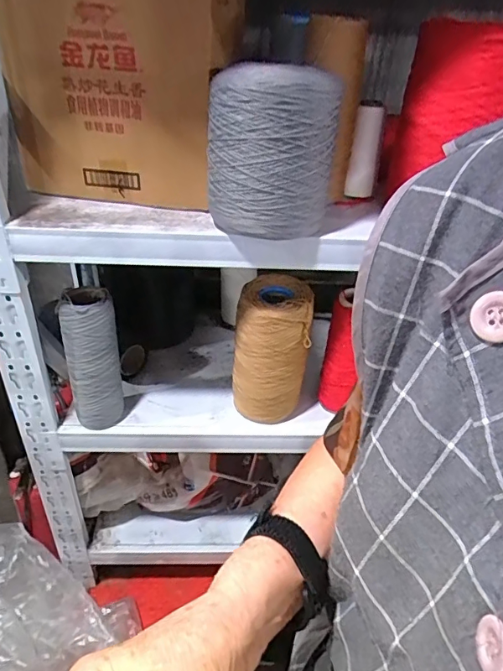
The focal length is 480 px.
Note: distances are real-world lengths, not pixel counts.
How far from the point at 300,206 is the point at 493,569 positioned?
1.867ft

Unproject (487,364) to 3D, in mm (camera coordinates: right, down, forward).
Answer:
(112, 14, 226)

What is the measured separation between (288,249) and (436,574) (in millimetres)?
570

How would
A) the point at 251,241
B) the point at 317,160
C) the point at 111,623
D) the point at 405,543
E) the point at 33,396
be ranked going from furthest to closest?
the point at 111,623 → the point at 33,396 → the point at 251,241 → the point at 317,160 → the point at 405,543

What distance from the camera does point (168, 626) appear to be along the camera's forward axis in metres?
0.242

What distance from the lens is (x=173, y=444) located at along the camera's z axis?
3.361 feet

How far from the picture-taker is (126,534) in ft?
4.241

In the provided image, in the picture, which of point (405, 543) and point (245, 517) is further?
point (245, 517)

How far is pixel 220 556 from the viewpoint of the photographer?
1.281 meters

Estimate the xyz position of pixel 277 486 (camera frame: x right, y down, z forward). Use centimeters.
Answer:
(7.7, 44.1, 139.2)

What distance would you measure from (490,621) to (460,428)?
3.25 inches

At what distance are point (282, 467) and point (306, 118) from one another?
3.413 ft

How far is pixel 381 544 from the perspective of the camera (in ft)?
0.861

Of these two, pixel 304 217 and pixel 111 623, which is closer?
pixel 304 217

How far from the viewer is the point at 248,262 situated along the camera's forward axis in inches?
31.34

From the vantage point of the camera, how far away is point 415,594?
0.249 metres

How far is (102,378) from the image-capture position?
0.938 meters

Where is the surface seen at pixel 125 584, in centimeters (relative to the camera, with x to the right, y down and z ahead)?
(-35.5, 70.0, 134.4)

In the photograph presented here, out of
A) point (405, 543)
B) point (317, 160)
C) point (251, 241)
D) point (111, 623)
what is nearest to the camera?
point (405, 543)

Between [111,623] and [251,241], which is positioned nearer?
[251,241]

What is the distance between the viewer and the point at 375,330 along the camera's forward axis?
0.908 ft

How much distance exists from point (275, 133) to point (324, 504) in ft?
1.603

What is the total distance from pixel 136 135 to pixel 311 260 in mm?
345
